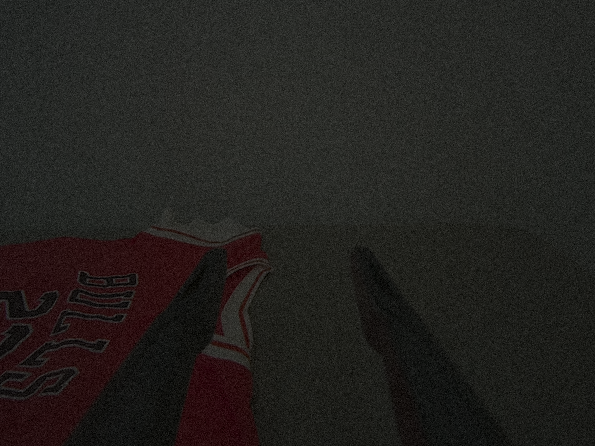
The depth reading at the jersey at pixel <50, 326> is 0.264 m.
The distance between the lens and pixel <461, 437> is 0.052 m.
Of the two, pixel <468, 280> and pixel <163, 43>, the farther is pixel <163, 43>.
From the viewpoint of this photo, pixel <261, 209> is 0.624 m away.
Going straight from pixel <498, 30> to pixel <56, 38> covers 0.710 m.
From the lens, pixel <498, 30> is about 0.482 m away.
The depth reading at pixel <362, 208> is 0.618 m.
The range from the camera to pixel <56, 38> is 0.492 m.
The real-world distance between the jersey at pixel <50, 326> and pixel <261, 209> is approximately 0.404 m.
